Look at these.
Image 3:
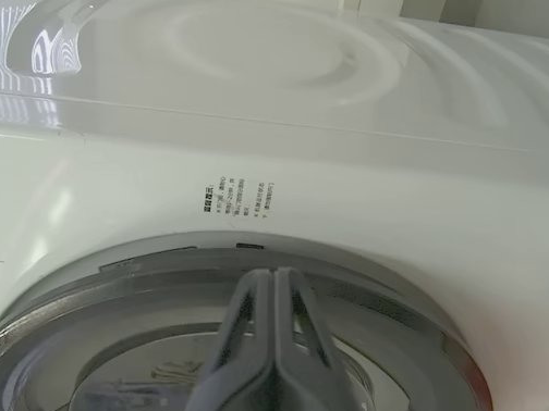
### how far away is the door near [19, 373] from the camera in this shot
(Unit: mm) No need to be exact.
418

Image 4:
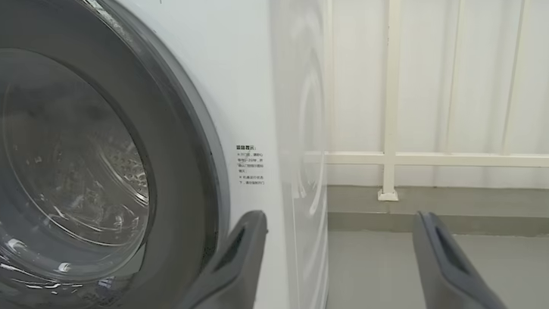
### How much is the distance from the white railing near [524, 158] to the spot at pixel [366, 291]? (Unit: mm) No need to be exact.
797

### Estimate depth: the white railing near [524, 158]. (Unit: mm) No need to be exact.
1228

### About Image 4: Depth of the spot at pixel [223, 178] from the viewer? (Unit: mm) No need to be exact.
435

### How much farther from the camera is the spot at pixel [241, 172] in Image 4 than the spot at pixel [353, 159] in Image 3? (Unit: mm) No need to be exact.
64

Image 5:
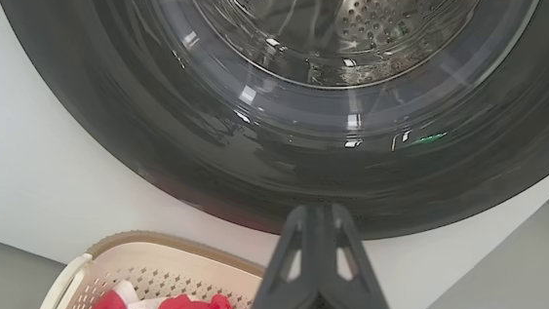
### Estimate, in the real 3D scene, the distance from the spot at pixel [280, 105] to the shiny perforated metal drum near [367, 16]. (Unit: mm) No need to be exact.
116

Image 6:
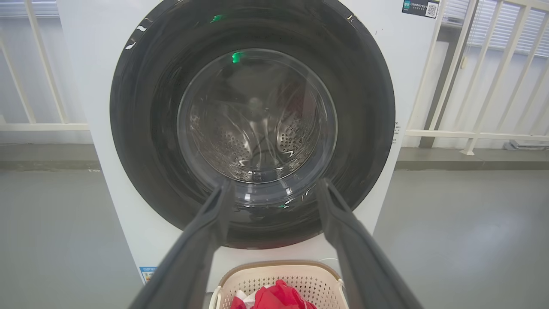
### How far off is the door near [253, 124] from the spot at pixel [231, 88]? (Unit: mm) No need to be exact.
85

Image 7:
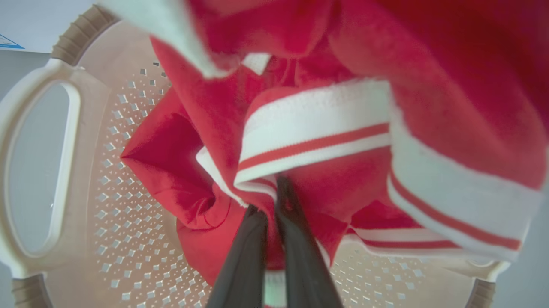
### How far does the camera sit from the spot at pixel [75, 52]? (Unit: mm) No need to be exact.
109

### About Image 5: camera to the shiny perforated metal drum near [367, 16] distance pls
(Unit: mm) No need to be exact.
421

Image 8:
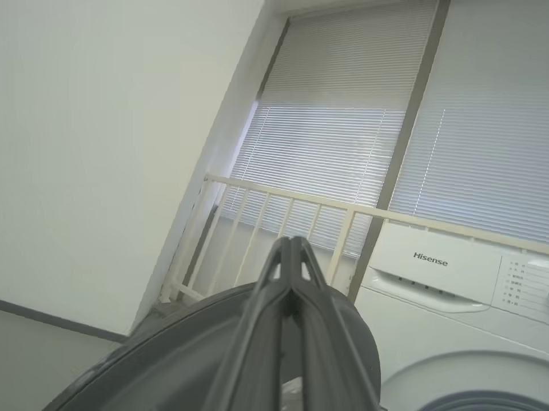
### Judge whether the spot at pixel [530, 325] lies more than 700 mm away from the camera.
no

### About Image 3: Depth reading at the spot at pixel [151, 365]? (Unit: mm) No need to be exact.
462

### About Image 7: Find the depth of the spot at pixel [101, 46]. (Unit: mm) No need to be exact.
117

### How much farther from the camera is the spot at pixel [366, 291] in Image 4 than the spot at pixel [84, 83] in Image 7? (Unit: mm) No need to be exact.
836

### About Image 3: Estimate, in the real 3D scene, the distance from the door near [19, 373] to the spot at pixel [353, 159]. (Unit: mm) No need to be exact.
316

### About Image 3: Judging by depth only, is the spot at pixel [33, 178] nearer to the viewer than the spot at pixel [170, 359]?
yes

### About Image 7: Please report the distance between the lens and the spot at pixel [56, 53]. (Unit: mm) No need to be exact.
101

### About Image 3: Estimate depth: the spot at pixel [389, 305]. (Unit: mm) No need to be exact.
382

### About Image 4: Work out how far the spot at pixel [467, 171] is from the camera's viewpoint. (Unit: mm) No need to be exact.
1404

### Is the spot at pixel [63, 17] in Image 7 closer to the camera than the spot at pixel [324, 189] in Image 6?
no

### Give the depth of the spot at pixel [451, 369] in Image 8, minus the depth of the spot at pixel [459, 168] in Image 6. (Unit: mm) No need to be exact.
-1096

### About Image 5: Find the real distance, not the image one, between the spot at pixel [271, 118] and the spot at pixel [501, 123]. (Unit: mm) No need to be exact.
206

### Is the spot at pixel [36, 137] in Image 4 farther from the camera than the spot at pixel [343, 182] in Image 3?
yes

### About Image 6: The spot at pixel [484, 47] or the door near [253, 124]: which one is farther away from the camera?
spot at pixel [484, 47]

